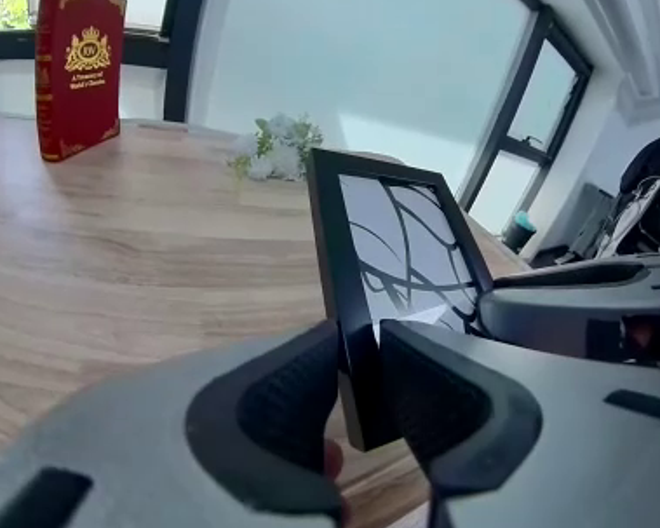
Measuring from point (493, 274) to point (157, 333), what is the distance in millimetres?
448

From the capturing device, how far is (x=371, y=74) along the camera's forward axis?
90.9cm

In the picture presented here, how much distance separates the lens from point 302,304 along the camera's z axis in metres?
0.265

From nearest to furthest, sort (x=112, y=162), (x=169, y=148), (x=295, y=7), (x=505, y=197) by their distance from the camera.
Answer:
(x=112, y=162), (x=169, y=148), (x=295, y=7), (x=505, y=197)

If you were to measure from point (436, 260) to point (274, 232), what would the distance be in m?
0.236

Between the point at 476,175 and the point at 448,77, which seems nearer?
the point at 448,77

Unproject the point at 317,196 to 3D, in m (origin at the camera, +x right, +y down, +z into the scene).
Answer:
(-0.007, -0.035, 0.134)

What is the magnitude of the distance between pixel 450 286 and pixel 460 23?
1.412 metres

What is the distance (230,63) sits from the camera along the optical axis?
0.742m

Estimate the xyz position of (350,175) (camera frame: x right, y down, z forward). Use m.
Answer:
(0.012, -0.051, 0.144)

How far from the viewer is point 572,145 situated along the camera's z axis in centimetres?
145.7

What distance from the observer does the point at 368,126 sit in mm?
1087

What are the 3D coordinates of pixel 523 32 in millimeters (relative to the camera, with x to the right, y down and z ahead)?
(1120, -1261, 877)

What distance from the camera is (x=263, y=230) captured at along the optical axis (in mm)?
334

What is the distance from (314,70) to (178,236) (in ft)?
3.011

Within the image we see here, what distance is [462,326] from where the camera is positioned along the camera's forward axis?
13.8cm

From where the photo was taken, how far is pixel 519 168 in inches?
63.45

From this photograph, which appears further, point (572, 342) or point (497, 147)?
point (497, 147)

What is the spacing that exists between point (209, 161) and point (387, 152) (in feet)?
3.314

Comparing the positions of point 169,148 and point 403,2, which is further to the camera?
point 403,2

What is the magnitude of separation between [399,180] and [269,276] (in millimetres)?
178

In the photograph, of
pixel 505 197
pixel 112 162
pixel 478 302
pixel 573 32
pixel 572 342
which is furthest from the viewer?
pixel 505 197

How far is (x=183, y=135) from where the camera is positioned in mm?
498
